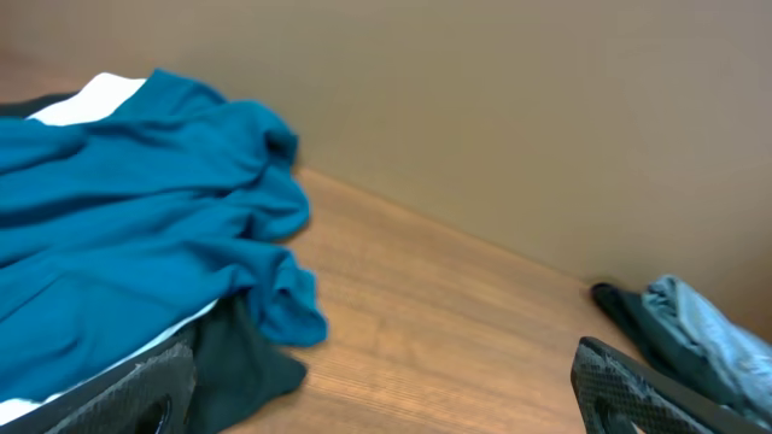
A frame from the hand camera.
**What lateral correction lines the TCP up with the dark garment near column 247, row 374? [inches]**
left 3.7

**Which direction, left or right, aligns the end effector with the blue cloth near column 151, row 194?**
left

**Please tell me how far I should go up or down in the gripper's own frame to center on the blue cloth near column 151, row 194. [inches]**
down 2.7

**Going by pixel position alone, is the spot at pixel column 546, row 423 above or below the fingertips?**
below

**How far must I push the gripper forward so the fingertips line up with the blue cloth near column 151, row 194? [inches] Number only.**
10.4

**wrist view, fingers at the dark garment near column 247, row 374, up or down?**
down

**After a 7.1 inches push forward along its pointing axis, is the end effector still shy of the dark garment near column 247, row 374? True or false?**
false

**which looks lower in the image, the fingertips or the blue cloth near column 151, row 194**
the fingertips

